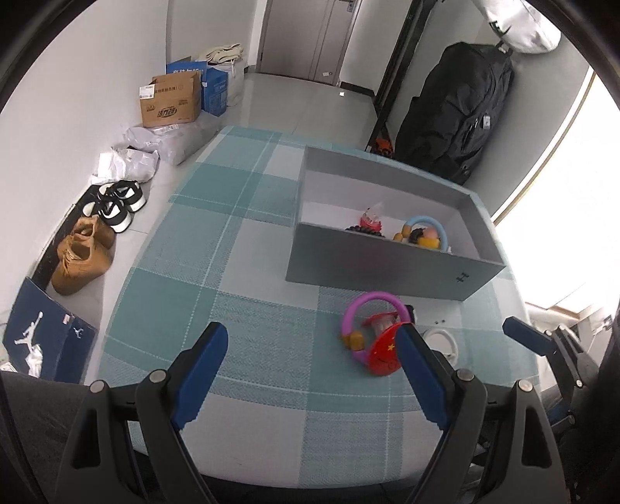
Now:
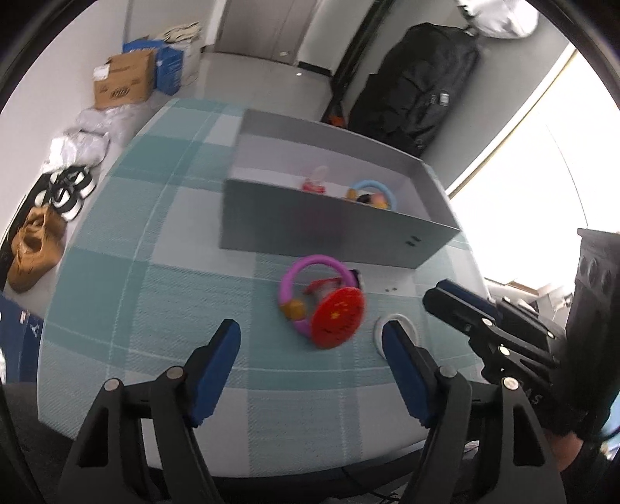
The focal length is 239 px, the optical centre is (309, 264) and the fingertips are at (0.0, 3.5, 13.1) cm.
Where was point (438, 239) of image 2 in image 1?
[485, 274]
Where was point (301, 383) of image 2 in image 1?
[355, 406]
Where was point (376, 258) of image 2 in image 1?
[427, 292]
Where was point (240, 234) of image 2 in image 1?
[306, 270]
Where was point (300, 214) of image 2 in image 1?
[362, 255]
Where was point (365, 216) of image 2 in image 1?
[420, 256]
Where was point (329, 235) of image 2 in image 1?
[387, 272]
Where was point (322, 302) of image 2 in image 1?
[380, 335]
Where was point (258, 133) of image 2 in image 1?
[319, 170]
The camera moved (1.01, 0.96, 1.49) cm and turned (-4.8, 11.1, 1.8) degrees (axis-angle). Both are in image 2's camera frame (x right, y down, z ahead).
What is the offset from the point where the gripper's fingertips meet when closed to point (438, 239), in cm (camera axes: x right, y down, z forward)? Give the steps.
In image 1: (485, 274)
Lens distortion: too large to triangulate
Depth: about 17.4 cm
Right of the camera: about 10.5 cm
Down from the camera: about -2.1 cm
Offset = (right, down, depth) - fingertips = (10.5, -2.1, 17.4) - (0.0, 3.5, 13.1) = (10.5, -5.6, 4.3) cm
Would the fingertips close on that exact spot? no
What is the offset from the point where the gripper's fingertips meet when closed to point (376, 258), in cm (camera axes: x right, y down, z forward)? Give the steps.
In image 1: (427, 292)
Lens distortion: too large to triangulate
Depth: about 19.0 cm
Right of the camera = (x - centre x) * depth / focal length = (376 - 309) * 19.0 / 239 = 5.3 cm
Down from the camera = (y - centre y) * depth / focal length = (258 - 264) * 19.0 / 239 = -0.5 cm
Offset = (right, down, depth) - fingertips = (5.3, -0.5, 19.0) - (0.0, 3.5, 13.1) = (5.3, -4.0, 5.9) cm
Would the fingertips close on that exact spot? no
